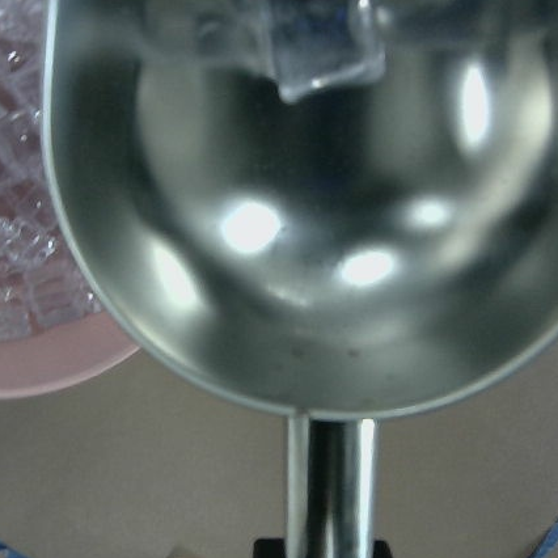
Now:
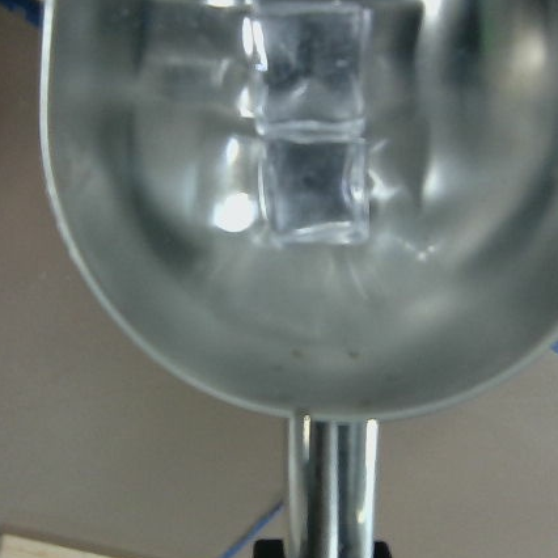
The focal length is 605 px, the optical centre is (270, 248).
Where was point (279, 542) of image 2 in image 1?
on the gripper
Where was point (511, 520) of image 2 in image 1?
out of view
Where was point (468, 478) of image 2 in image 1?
out of view
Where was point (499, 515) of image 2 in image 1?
out of view
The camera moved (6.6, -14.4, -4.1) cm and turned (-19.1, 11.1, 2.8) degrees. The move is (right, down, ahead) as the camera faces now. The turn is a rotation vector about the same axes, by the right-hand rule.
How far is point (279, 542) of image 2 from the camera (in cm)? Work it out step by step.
In image 1: it moves with the camera, so can't triangulate
Depth ≈ 11.9 cm
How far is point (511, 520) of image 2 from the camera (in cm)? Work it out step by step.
In image 1: out of view, so can't triangulate
Depth ≈ 57.4 cm
